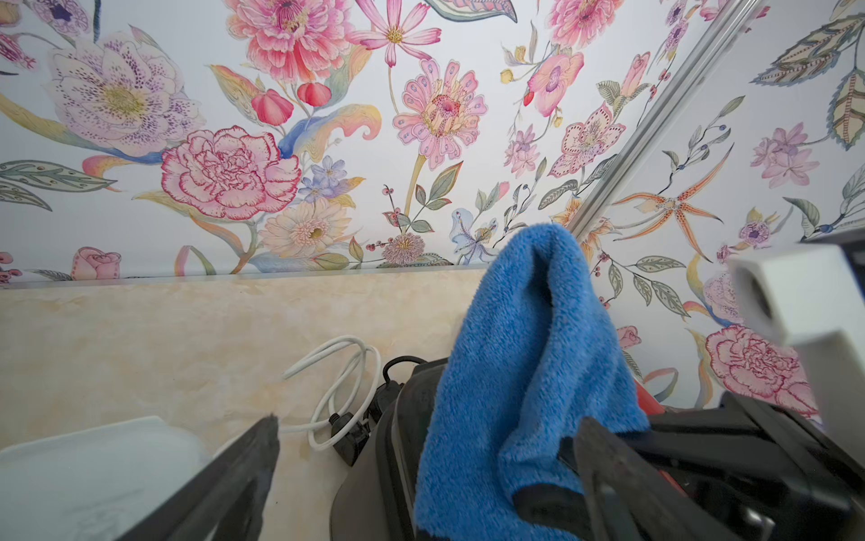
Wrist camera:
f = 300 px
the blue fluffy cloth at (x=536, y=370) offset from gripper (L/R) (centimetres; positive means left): -4.7
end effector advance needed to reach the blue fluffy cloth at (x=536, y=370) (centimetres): 3.5
